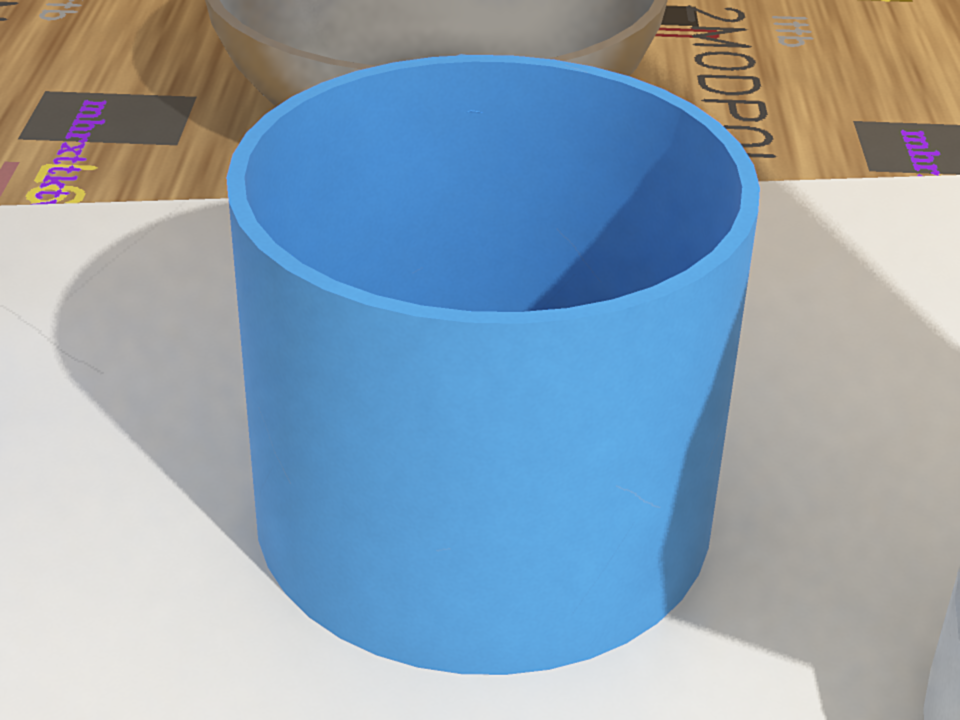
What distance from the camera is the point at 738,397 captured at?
0.345 m

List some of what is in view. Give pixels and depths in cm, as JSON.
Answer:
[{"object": "mug", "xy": [482, 421], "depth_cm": 24.4}]

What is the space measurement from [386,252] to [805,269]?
0.119 m

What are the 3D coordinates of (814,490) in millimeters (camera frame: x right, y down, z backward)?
(69, 27, -321)

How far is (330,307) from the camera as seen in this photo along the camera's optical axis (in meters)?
0.241

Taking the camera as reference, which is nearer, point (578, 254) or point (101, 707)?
point (101, 707)

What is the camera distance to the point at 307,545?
0.278 m

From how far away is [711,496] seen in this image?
29.0 cm

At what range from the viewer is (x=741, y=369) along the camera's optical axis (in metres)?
0.354

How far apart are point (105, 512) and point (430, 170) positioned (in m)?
0.094

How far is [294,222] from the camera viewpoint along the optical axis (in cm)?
29.9

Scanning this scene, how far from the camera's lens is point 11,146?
17.07 inches

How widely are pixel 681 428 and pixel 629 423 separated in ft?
0.045

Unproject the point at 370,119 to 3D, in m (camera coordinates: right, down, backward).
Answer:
(-0.021, -0.047, -0.303)

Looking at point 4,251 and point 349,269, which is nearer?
point 349,269

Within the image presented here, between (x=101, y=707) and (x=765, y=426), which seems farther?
(x=765, y=426)

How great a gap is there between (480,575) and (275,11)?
244 mm

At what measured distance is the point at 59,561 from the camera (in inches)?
11.80
